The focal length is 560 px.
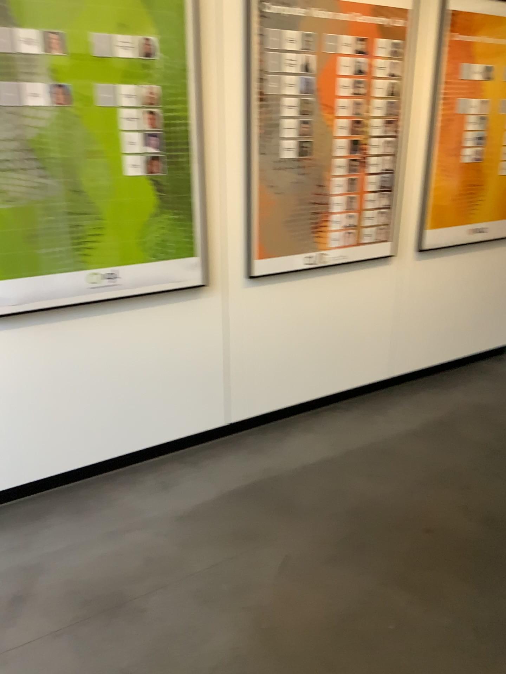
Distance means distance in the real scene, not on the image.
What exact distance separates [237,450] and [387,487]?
2.46 ft

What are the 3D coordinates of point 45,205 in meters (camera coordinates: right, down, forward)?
(-0.78, -0.47, 2.11)

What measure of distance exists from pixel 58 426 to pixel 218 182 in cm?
128

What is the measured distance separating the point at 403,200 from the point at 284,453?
1476mm

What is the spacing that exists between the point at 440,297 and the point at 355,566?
186 centimetres

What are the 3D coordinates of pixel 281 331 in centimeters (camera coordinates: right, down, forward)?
(15, 1, 289)

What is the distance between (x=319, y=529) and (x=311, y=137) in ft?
5.67

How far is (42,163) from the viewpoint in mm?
2061

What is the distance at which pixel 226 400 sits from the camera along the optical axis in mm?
2850

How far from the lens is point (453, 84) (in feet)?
9.58

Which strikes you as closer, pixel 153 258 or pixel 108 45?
pixel 108 45

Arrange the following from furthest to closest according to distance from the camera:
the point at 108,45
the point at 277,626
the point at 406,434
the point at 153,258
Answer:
the point at 406,434
the point at 153,258
the point at 108,45
the point at 277,626

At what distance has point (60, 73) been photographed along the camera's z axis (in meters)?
2.00

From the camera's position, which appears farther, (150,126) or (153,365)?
(153,365)

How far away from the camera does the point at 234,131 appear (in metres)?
2.43

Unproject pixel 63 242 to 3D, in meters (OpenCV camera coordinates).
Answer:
(-0.73, -0.34, 2.18)

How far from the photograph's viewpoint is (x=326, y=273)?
9.57ft

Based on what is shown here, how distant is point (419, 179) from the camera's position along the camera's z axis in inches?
118

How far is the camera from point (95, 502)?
7.95ft

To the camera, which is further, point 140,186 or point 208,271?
point 208,271

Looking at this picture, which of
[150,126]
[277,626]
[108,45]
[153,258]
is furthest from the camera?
[153,258]

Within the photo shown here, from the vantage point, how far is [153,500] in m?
2.44

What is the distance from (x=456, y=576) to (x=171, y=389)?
4.68 ft
